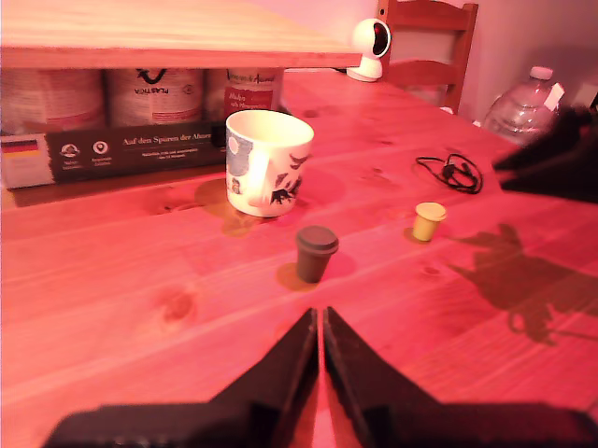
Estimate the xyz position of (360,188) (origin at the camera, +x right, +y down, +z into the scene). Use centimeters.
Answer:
(6.2, -5.5, 51.4)

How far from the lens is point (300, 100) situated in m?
0.743

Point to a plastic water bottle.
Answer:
(523, 106)

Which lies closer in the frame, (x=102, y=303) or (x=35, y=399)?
(x=35, y=399)

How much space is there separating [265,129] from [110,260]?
197mm

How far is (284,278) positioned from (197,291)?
0.072m

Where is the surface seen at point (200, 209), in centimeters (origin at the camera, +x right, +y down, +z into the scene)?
(-10.8, -2.3, 41.8)

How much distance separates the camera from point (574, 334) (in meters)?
0.363

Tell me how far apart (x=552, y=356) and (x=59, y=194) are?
0.451 metres

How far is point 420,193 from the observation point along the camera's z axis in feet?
1.741

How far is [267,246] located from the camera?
387 mm

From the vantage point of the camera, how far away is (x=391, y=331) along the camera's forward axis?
0.328 m

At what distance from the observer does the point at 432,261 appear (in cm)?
41.5

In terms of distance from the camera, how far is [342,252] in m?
0.400

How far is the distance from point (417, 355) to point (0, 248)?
1.075ft

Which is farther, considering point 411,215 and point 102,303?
point 411,215

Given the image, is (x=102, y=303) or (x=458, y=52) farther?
(x=458, y=52)

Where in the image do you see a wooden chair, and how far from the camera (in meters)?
[428,73], 1.218 meters

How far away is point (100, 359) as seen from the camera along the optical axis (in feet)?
0.869
